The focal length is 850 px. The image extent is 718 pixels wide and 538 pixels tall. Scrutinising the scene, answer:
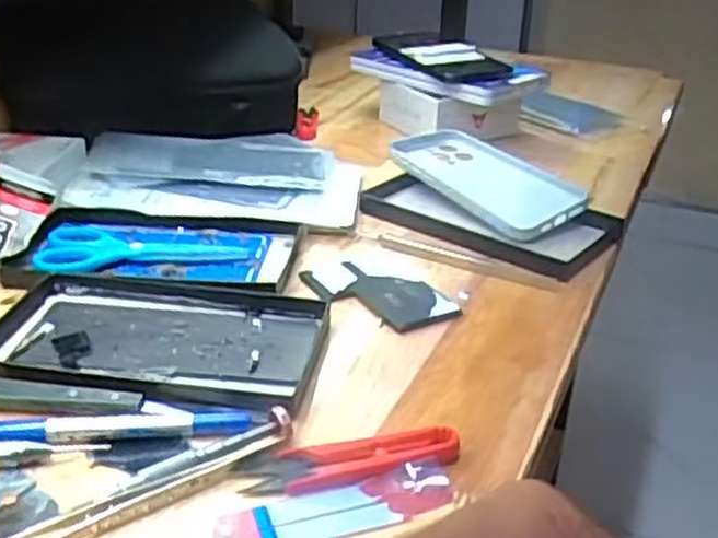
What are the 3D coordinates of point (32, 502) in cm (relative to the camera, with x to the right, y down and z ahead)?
(-13.8, 9.9, 36.1)

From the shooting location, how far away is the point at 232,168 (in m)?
0.627

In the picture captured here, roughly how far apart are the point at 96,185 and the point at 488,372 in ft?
1.036

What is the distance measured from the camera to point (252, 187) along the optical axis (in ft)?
2.046

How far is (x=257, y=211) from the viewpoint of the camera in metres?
0.611

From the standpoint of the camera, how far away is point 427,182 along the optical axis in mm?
649

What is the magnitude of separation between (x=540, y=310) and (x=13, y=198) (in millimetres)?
337

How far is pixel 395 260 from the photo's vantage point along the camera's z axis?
571 millimetres

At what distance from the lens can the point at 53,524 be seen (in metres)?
0.345

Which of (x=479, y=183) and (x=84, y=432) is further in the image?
(x=479, y=183)

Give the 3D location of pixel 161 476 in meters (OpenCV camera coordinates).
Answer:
(-0.086, 0.090, 0.370)

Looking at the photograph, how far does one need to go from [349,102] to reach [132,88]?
0.265 m

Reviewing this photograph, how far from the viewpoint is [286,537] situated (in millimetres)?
351

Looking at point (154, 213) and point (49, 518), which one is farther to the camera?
point (154, 213)

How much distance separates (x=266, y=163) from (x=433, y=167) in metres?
0.130

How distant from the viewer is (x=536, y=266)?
55.4 cm

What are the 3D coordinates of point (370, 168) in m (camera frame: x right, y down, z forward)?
(0.010, -0.084, 0.712)

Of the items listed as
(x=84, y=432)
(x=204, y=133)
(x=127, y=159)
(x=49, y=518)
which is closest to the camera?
(x=49, y=518)

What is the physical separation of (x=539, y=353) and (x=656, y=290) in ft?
4.696

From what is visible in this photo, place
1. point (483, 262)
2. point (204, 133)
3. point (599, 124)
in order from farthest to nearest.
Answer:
point (599, 124) > point (204, 133) > point (483, 262)

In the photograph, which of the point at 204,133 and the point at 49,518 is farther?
the point at 204,133

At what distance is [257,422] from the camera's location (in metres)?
0.405

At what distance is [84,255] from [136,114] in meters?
0.188
